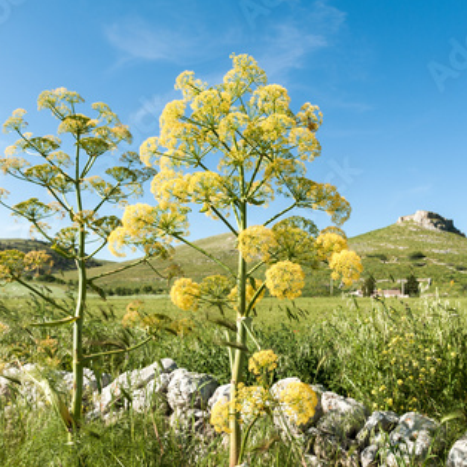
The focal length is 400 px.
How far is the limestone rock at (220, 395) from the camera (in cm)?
432.8
